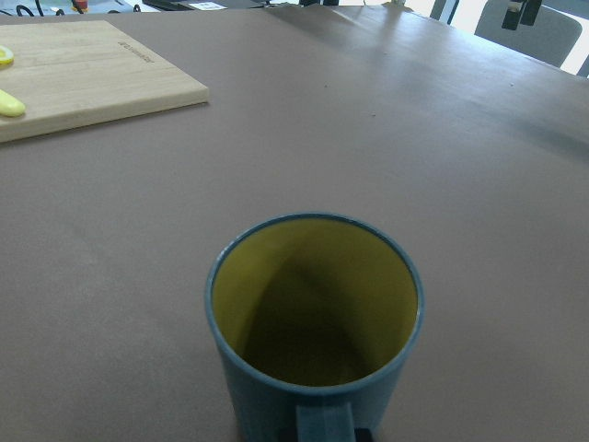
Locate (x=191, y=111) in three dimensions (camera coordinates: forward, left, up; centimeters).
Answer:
(47.6, 11.5, 12.4)

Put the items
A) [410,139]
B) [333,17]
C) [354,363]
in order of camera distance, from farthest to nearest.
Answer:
[333,17]
[410,139]
[354,363]

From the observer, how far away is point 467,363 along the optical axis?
0.284 meters

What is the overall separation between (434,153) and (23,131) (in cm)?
43.6

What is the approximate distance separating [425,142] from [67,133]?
1.331 feet

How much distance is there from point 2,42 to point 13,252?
0.330 meters

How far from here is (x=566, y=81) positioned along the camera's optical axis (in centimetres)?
98.3

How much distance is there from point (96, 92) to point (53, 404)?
0.323 meters

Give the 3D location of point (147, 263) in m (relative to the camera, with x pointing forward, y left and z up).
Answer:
(0.292, 0.100, -0.027)

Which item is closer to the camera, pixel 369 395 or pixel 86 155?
pixel 369 395

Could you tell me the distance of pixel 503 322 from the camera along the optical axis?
0.320 metres

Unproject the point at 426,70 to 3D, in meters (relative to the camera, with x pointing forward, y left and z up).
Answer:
(0.803, -0.247, 0.287)

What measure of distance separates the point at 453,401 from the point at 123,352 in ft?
0.642

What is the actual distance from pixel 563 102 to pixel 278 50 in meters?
0.570

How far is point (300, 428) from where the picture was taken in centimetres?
12.7

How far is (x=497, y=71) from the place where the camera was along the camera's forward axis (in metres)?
0.913

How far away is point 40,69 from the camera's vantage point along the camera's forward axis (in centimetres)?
44.2

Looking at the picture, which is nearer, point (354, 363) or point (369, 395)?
point (369, 395)

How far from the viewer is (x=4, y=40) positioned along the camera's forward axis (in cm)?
48.1

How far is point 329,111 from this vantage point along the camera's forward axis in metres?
0.557

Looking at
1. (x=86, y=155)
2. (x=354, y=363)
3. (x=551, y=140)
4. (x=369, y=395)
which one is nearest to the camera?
(x=369, y=395)

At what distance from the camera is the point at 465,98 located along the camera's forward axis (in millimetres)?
720

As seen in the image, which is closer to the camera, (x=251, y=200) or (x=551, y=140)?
(x=251, y=200)
